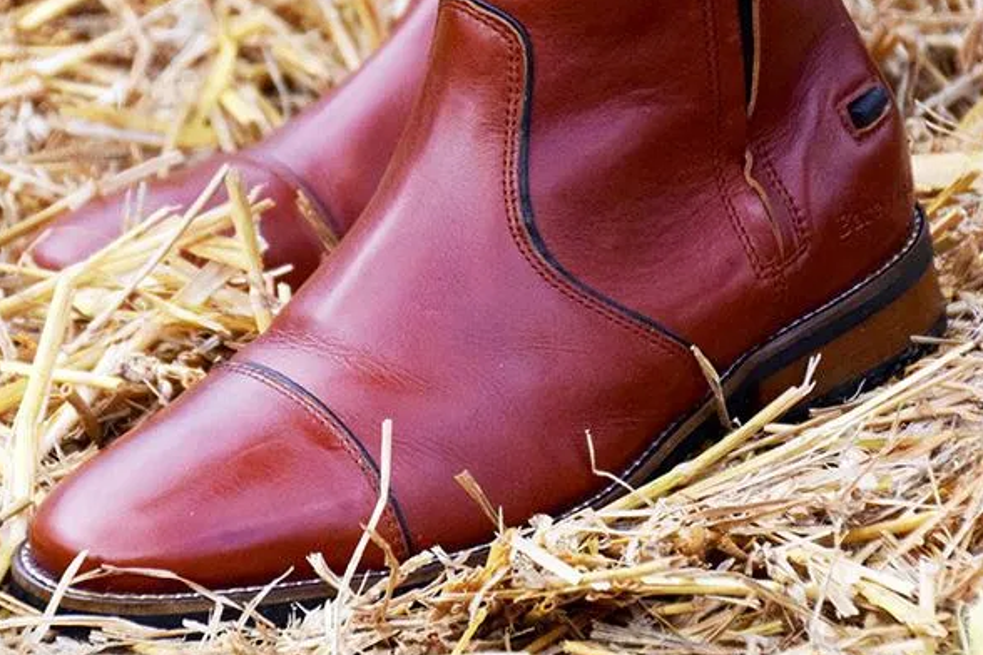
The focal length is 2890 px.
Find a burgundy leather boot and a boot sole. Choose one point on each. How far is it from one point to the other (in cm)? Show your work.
Burgundy leather boot: pixel (550, 229), depth ≈ 80.6 cm
Boot sole: pixel (753, 383), depth ≈ 83.2 cm
Difference in the image plane ≈ 7.4 cm
Depth difference = 83.2 - 80.6 = 2.6 cm
Total distance = √(difference in the image plane² + depth difference²) = √(7.4² + 2.6²) = 7.8 cm
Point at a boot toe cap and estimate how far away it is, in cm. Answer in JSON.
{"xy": [213, 493], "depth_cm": 77.7}
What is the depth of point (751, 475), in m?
0.798
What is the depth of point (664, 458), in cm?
81.9
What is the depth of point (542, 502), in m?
0.797
